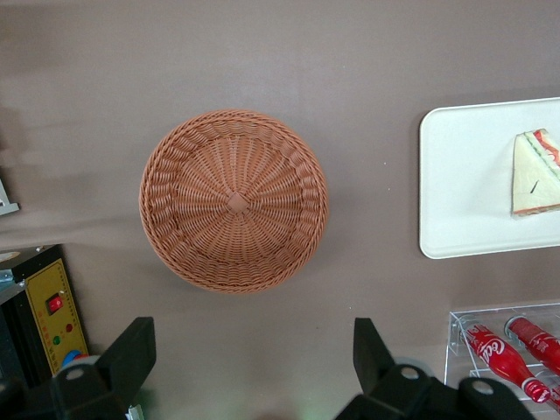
Compare the basket at [234, 199] with pixel [157, 396]: which one is closer to the camera?
=> the basket at [234, 199]
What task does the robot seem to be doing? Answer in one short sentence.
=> The gripper is empty and seems to be above the items, perhaps about to pick something up.
Find the distance between pixel [47, 346] and the camera.
=> around 51cm
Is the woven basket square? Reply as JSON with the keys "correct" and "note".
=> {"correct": false, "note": "The woven basket is round, not square."}
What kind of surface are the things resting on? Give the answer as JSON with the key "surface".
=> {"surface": "a plain, smooth grey surface"}
What is the distance between the camera and pixel [323, 363]?
=> around 66cm
So which is further, pixel [484, 293] or pixel [197, 40]?
=> pixel [484, 293]
